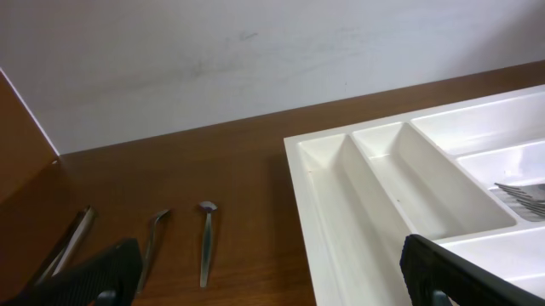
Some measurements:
Forward gap along the gripper's pointing direction between gripper tips and the fork at column 530, row 192 (cm)?
Approx. 18.2 cm
How far forward is the slim metal utensil at column 209, row 206, measured from the fingertips along where the gripper points (cm)?
Approx. 24.4 cm
Please say if the fork at column 530, row 192 is on the left or right of the tool.
Right
Does reaching the slim metal utensil at column 209, row 206 mean moving the hand left or right?
Left
